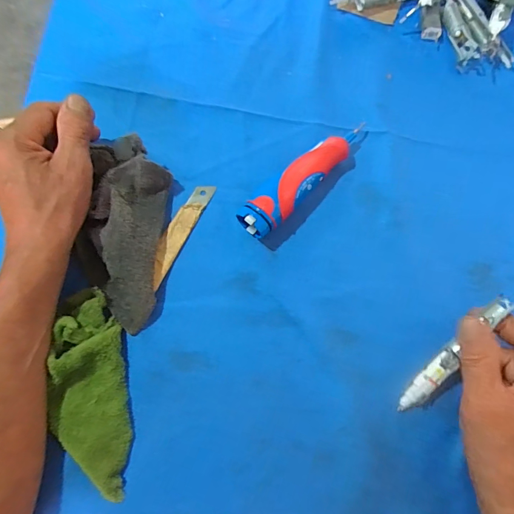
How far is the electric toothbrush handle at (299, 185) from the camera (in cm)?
34.8
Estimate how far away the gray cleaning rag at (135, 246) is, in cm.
32.3
